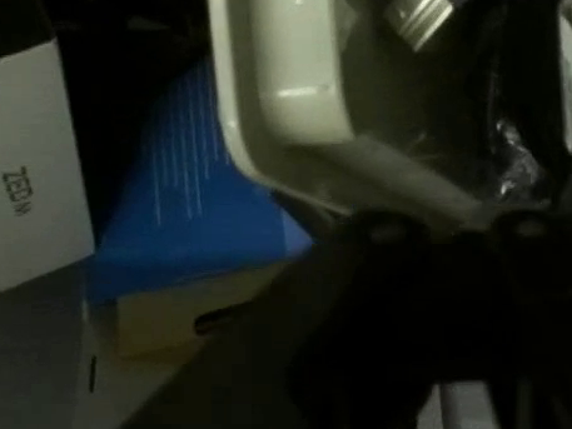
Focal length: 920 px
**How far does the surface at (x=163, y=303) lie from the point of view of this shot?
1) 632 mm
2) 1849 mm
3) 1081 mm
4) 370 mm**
4

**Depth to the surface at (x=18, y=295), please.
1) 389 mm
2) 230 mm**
1

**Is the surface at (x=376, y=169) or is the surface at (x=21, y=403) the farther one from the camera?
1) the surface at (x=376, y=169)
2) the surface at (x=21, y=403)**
2

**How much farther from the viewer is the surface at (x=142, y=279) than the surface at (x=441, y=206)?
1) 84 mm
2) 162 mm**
2

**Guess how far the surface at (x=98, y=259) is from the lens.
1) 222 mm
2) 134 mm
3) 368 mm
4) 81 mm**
3

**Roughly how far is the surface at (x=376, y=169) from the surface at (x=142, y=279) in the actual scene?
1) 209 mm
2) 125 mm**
1

